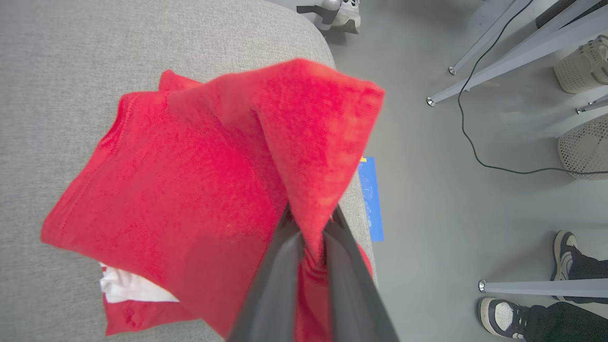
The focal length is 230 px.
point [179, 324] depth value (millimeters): 180
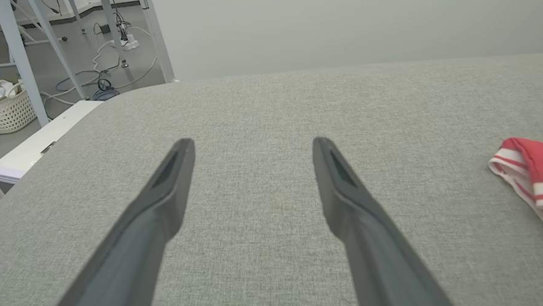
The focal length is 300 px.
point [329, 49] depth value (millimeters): 657
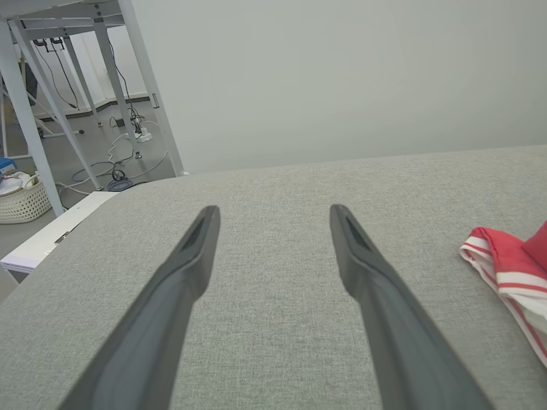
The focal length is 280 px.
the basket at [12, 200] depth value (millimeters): 1081
